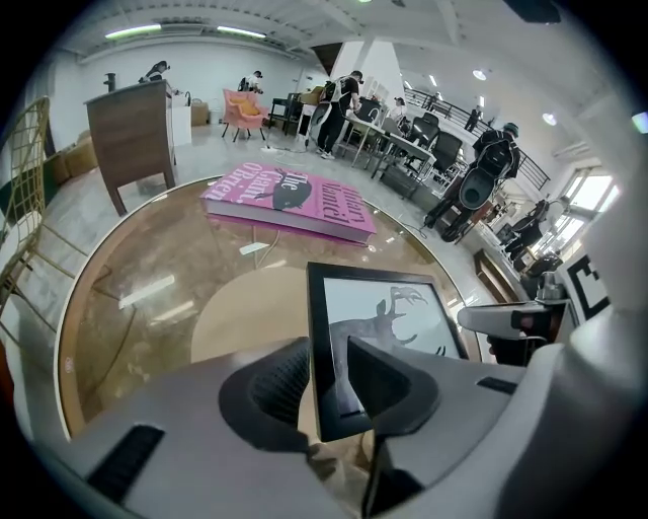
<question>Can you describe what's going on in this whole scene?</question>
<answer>A gripper reaches over a round glass-topped table that holds a pink book and a black-framed picture of a deer. Behind it is a bright, white-walled room with desks, office chairs, a pink armchair and several people, some wearing gear on their backs. A gold wire chair stands to the left, near a wooden piece of furniture.</answer>
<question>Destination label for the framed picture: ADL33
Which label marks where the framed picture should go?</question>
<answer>ADL33</answer>
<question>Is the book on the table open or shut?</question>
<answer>Shut</answer>
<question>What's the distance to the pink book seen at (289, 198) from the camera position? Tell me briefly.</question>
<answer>Roughly 20.0 cm.</answer>
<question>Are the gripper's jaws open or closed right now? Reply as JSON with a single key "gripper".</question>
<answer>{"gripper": "open"}</answer>
